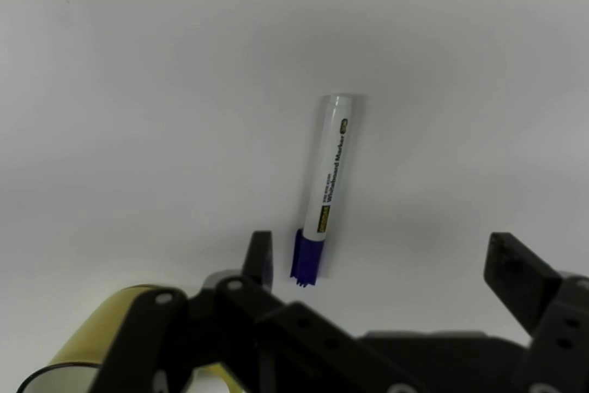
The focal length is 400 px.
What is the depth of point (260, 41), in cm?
23.3
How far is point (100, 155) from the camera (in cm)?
26.0
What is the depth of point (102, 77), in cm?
24.2
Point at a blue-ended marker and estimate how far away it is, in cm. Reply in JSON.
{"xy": [311, 235], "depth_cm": 26.6}
